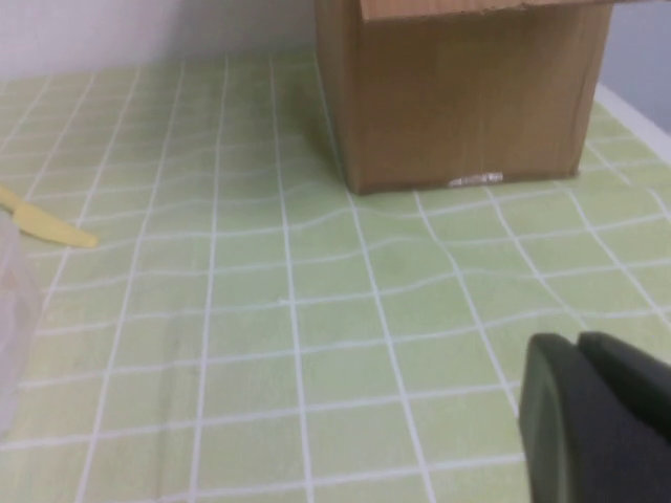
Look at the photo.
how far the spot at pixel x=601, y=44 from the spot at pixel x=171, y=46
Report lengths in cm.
I get 46 centimeters.
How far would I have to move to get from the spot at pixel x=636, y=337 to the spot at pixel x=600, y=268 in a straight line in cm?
Close to 6 centimeters.
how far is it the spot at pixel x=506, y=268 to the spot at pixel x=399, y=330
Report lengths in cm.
About 8 centimeters, straight-line.
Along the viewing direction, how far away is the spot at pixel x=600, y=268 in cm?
Estimated at 36 centimeters.
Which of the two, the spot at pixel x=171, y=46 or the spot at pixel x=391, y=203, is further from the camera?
The spot at pixel x=171, y=46 is farther.
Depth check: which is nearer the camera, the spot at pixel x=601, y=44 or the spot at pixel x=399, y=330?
The spot at pixel x=399, y=330 is the nearer one.
